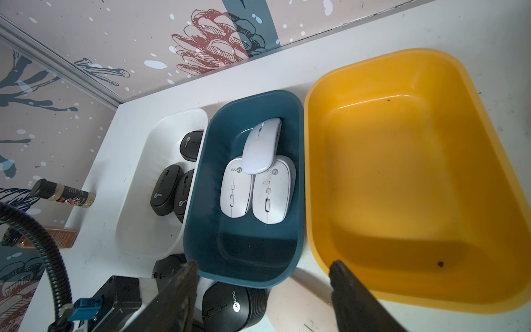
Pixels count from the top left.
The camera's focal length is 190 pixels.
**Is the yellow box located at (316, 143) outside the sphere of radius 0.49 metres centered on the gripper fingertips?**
no

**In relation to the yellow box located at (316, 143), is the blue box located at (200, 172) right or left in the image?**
left

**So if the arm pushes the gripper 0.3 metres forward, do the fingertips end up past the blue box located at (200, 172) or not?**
yes

